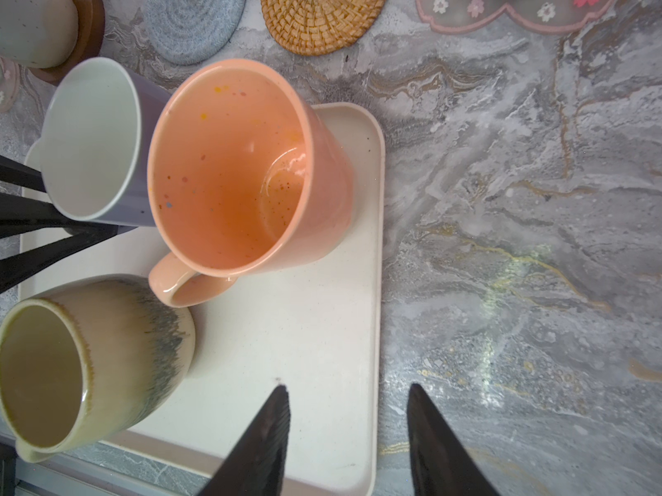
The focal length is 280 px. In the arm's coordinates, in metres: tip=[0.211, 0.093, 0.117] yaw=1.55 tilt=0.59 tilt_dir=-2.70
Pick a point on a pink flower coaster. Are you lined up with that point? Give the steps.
Pink flower coaster: at (452, 16)
Where the gripper would land: (386, 326)
Offset right in the picture: about 0.049 m
Offset up in the picture: about 0.198 m
Picture right, in the arm's axes = (cos(yaw), sin(yaw)) = (cos(1.55), sin(1.55)) = (0.021, 1.000)
Picture up, in the arm's axes = (-sin(yaw), cos(yaw)) = (-1.000, 0.021)
Move = offset right * picture right + offset up * picture up = 0.049 * (0.021, 1.000) + 0.198 * (-1.000, 0.021) = (-0.197, 0.053) m
New position = tip + move = (0.211, 0.093) + (-0.197, 0.053) = (0.014, 0.146) m
Distance to move = sqrt((-0.197)^2 + 0.053^2) = 0.204 m
Lined up (within 0.02 m)? 0.204 >= 0.02, so no
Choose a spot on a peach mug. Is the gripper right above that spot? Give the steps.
Peach mug: at (251, 180)
Where the gripper would land: (386, 326)
Offset right in the picture: about -0.091 m
Offset up in the picture: about 0.098 m
Picture right, in the arm's axes = (cos(yaw), sin(yaw)) = (cos(1.55), sin(1.55)) = (0.021, 1.000)
Picture up, in the arm's axes = (-sin(yaw), cos(yaw)) = (-1.000, 0.021)
Move = offset right * picture right + offset up * picture up = -0.091 * (0.021, 1.000) + 0.098 * (-1.000, 0.021) = (-0.100, -0.089) m
New position = tip + move = (0.211, 0.093) + (-0.100, -0.089) = (0.111, 0.004) m
Distance to move = sqrt((-0.100)^2 + (-0.089)^2) = 0.134 m
Lined up (within 0.02 m)? 0.134 >= 0.02, so no
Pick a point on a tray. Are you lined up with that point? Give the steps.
Tray: at (290, 329)
Where the gripper would land: (386, 326)
Offset right in the picture: about -0.074 m
Offset up in the picture: about -0.007 m
Picture right, in the arm's axes = (cos(yaw), sin(yaw)) = (cos(1.55), sin(1.55)) = (0.021, 1.000)
Picture up, in the arm's axes = (-sin(yaw), cos(yaw)) = (-1.000, 0.021)
Move = offset right * picture right + offset up * picture up = -0.074 * (0.021, 1.000) + (-0.007) * (-1.000, 0.021) = (0.005, -0.074) m
New position = tip + move = (0.211, 0.093) + (0.005, -0.074) = (0.216, 0.019) m
Distance to move = sqrt(0.005^2 + (-0.074)^2) = 0.074 m
Lined up (within 0.02 m)? 0.074 >= 0.02, so no
